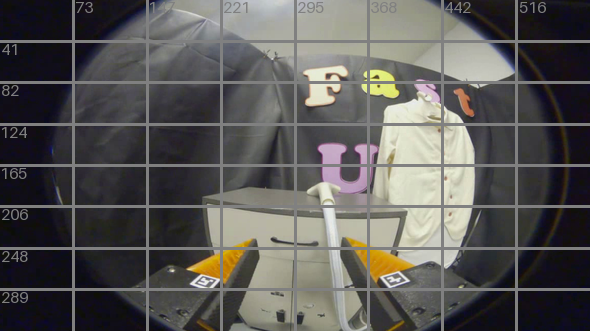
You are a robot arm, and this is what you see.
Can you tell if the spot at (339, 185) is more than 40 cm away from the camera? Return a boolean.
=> True
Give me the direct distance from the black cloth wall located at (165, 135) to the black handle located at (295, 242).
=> About 51.1 cm
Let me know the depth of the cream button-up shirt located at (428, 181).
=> About 42.2 cm
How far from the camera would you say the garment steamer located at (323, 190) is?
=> About 41.5 cm
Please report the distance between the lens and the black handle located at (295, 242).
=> About 35.1 cm
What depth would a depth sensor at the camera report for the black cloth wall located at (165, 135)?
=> About 40.0 cm
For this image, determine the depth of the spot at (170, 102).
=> About 39.1 cm
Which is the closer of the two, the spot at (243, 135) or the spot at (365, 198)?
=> The spot at (365, 198)
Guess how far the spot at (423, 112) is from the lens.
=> About 45.2 cm
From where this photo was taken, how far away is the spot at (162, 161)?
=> About 39.8 cm
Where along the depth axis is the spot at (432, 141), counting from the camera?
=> About 44.1 cm
